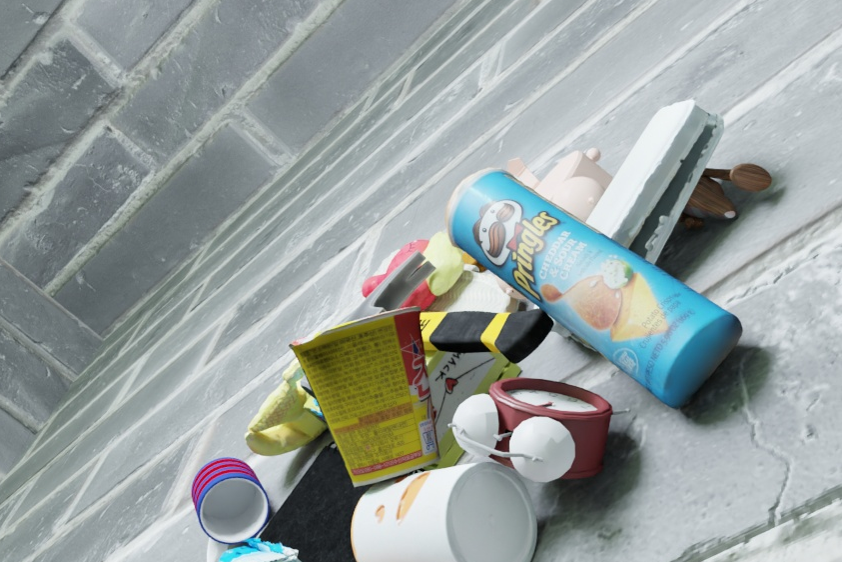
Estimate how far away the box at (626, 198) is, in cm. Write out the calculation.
Opposite edges: (693, 100), (608, 238)
Real size parallel to the image plane ≈ 12.9 cm
Size in pixels = √((693 − 608)² + (238 − 100)²) = 162 px
Focal length ≈ 920 px
Distance from the camera = focal length × real size / size in pixels = 920 × 12.9 / 162 = 73.3 cm
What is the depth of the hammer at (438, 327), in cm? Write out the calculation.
Opposite edges: (378, 287), (540, 344)
Real size parallel to the image plane ≈ 14.2 cm
Size in pixels = √((540 − 378)² + (344 − 287)²) = 172 px
Distance from the camera = focal length × real size / size in pixels = 920 × 14.2 / 172 = 76.0 cm
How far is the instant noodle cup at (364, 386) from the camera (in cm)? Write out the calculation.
Opposite edges: (353, 320), (404, 474)
Real size parallel to the image plane ≈ 11.8 cm
Size in pixels = √((404 − 353)² + (474 − 320)²) = 162 px
Distance from the camera = focal length × real size / size in pixels = 920 × 11.8 / 162 = 67.0 cm
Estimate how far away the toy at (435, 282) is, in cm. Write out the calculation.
Opposite edges: (362, 294), (474, 260)
Real size parallel to the image plane ≈ 12.1 cm
Size in pixels = √((474 − 362)² + (294 − 260)²) = 117 px
Distance from the camera = focal length × real size / size in pixels = 920 × 12.1 / 117 = 95.1 cm
